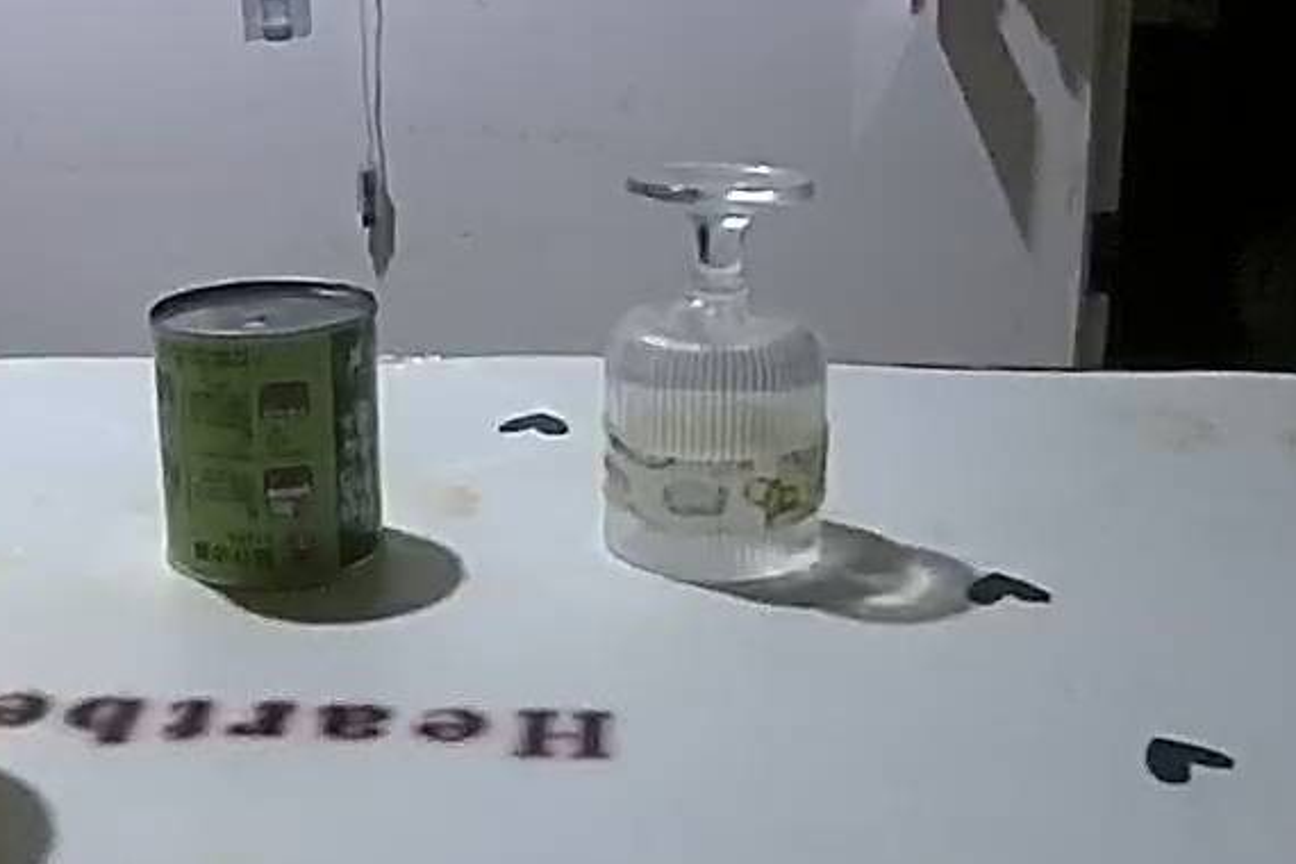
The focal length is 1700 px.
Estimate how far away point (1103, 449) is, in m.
0.640
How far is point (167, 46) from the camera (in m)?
1.267
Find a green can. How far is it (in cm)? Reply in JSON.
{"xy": [267, 435], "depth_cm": 49.6}
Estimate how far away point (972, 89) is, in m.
1.264
